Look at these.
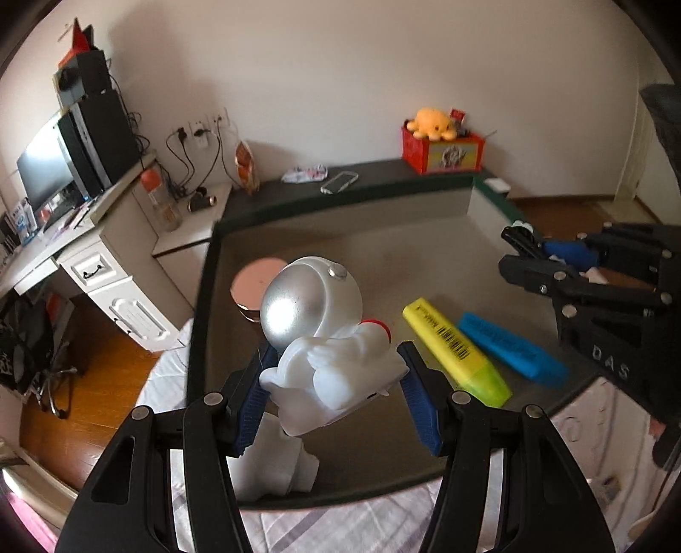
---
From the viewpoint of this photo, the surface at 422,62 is 76.7cm away.
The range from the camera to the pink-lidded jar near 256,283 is 16.8cm.
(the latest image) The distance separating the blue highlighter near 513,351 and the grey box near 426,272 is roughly 10.6cm.
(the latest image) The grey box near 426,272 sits 22.5cm from the camera.
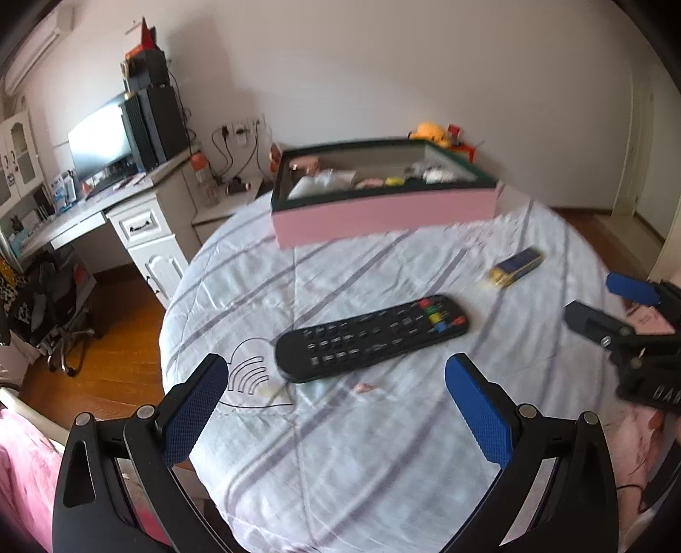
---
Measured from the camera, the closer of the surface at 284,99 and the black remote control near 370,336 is the black remote control near 370,336.
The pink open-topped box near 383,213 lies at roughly 27.8cm from the camera.
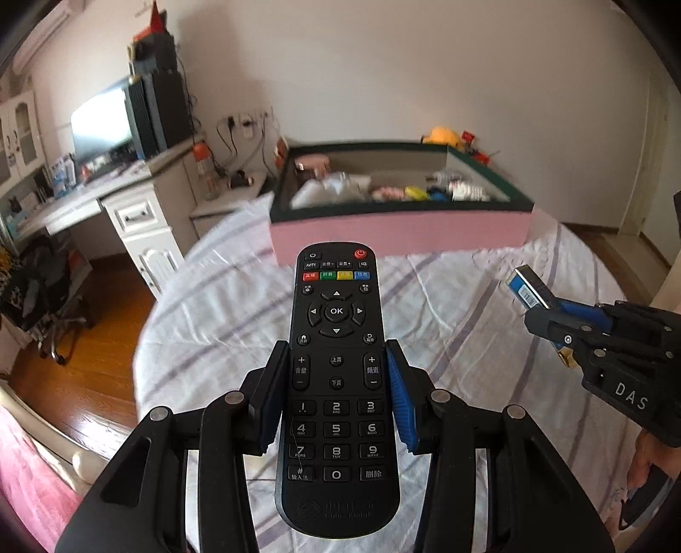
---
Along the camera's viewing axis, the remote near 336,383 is 9.6cm out.
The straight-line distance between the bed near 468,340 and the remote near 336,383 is 12.2cm.
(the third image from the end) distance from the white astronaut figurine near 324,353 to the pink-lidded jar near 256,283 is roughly 10.3cm
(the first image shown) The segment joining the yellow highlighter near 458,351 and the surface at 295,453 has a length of 11.7cm.
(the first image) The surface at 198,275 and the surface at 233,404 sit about 98.2cm from each other.
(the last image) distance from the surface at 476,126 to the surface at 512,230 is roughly 130.3cm
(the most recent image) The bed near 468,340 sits 17.0cm from the camera.
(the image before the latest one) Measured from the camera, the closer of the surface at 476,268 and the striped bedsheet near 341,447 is the striped bedsheet near 341,447.
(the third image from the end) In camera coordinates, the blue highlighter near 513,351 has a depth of 14.5cm.
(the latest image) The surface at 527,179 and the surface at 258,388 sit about 191.5cm from each other.
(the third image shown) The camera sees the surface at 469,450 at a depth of 5.1cm.
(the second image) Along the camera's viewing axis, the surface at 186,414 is 7.0cm out.
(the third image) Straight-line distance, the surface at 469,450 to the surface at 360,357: 6.0cm.
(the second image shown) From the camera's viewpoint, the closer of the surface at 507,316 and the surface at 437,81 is the surface at 507,316.
